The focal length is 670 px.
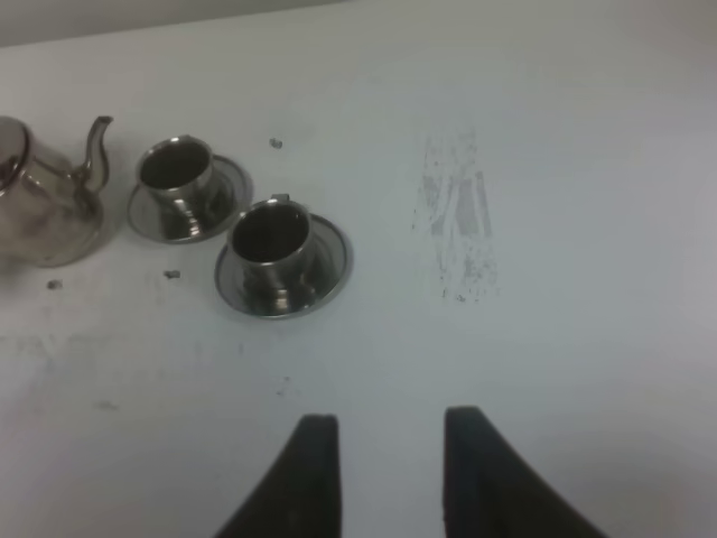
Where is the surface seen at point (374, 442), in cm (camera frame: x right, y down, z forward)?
(1.1, 9.8, 39.2)

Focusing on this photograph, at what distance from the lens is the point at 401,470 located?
14.96 inches

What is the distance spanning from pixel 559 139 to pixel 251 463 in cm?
33.9

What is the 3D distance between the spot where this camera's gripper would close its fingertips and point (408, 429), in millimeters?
283

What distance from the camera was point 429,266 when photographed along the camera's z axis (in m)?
0.470

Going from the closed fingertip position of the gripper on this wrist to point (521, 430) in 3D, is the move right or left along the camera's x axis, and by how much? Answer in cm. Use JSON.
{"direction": "right", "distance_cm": 9.0}

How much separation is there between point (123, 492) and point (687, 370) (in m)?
0.372

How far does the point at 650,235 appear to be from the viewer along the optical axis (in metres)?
0.463

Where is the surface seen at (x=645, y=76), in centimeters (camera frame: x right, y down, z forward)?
(24.1, -16.3, 56.7)

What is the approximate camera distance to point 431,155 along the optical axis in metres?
0.541

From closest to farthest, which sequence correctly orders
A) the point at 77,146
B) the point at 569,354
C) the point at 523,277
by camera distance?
the point at 569,354 → the point at 523,277 → the point at 77,146

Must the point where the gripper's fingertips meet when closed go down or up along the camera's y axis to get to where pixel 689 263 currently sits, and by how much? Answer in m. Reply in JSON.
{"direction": "up", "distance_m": 0.037}

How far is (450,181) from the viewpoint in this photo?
0.520 meters

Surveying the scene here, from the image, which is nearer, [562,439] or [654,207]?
[562,439]

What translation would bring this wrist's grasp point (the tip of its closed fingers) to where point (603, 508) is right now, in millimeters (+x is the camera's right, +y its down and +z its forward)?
(124, 92, 235)

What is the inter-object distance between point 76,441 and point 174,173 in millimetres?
207

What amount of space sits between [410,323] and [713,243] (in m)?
0.208

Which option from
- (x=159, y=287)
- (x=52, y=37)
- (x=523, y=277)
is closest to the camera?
(x=523, y=277)

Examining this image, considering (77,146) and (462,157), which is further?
(77,146)

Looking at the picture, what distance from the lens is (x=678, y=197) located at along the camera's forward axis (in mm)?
480

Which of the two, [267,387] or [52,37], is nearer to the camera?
[267,387]

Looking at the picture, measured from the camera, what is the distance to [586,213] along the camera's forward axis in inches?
18.98

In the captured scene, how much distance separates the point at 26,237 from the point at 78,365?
0.102 metres

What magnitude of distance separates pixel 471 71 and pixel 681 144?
188 mm

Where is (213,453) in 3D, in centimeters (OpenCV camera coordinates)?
(-8.4, 10.6, 40.0)

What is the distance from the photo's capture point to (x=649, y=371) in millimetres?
400

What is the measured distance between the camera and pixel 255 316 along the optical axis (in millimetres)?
451
